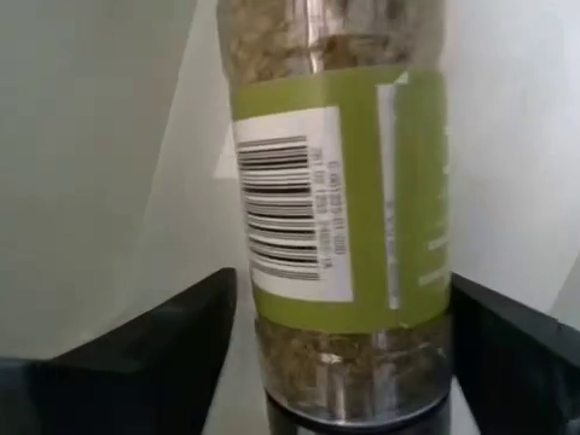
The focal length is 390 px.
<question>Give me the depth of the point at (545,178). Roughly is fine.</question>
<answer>108 mm</answer>
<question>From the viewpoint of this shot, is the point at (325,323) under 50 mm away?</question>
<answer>No</answer>
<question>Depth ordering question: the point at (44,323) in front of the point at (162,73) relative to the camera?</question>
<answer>No</answer>
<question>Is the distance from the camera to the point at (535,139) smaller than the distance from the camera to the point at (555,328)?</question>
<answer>No</answer>
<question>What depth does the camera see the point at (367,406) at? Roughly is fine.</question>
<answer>72 mm</answer>
